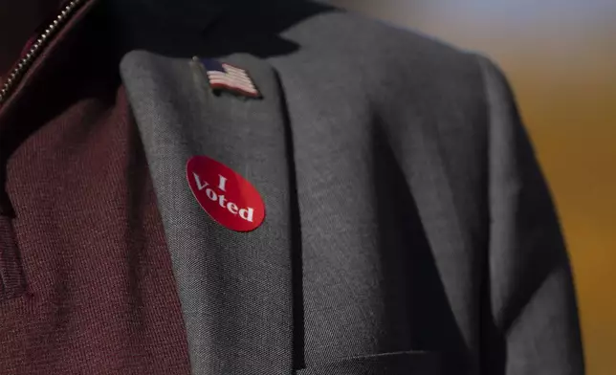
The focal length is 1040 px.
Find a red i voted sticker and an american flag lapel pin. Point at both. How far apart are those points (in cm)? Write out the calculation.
Red i voted sticker: pixel (225, 194), depth ≈ 31.0 cm
American flag lapel pin: pixel (228, 77), depth ≈ 33.5 cm
Difference in the image plane ≈ 3.8 cm
Depth difference = 33.5 - 31.0 = 2.5 cm
Straight-line distance = √(difference in the image plane² + depth difference²) = √(3.8² + 2.5²) = 4.5 cm
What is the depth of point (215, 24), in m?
0.37
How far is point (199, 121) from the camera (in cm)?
32.0
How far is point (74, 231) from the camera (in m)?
0.30
